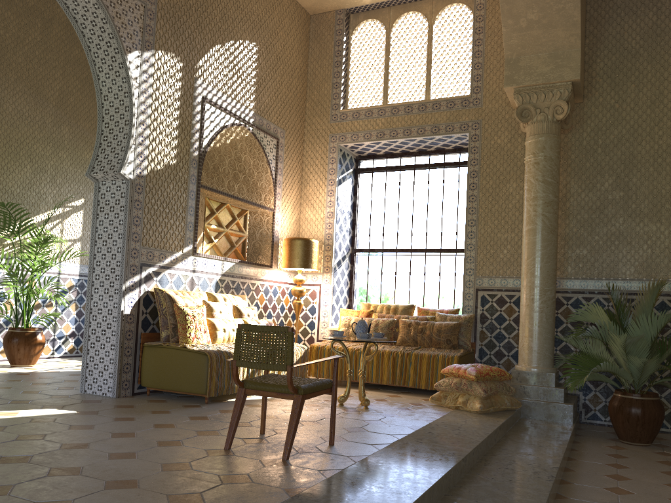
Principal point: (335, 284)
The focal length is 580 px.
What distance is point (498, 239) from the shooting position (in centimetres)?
1093

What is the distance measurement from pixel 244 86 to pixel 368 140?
9.36ft

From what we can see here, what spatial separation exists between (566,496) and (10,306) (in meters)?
11.2

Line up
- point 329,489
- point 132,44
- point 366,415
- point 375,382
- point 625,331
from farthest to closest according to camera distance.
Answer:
point 375,382
point 625,331
point 132,44
point 366,415
point 329,489

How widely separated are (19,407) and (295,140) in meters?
7.74

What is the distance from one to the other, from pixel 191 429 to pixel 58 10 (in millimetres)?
11189

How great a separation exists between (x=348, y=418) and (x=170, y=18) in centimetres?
661

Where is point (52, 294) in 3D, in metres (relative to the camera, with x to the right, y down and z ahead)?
(-6.35, 0.24, 13.03)

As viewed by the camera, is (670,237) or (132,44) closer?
(132,44)

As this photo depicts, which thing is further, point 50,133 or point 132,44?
point 50,133

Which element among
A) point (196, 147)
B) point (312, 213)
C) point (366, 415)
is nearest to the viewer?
point (366, 415)

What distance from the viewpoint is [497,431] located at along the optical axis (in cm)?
737

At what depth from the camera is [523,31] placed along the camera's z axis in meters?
9.62

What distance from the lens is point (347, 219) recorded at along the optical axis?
1303 centimetres

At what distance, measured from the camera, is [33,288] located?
38.0 feet

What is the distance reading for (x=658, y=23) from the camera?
32.8 ft

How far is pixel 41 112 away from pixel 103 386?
7503mm

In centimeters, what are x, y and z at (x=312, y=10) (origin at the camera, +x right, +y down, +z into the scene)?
(-51, -604, 1282)

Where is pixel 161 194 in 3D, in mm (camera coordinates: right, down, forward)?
(-2664, -1364, 8884)

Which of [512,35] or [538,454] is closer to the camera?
[538,454]

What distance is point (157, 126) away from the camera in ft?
28.7

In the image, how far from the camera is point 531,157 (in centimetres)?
992

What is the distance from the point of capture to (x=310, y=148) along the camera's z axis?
12807mm
